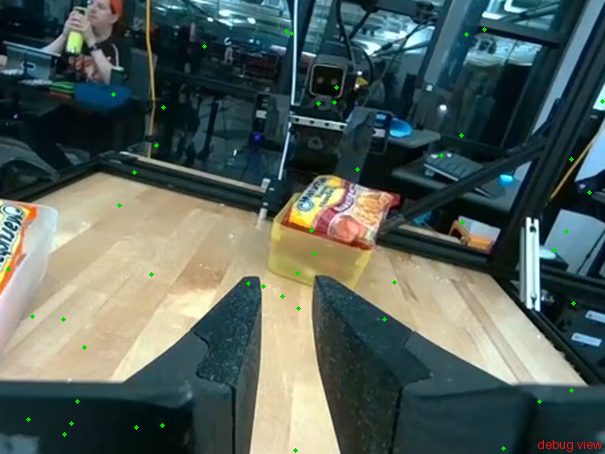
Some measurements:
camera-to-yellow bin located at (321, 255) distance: 535 mm
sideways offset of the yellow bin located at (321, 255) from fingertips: Right by 84 mm
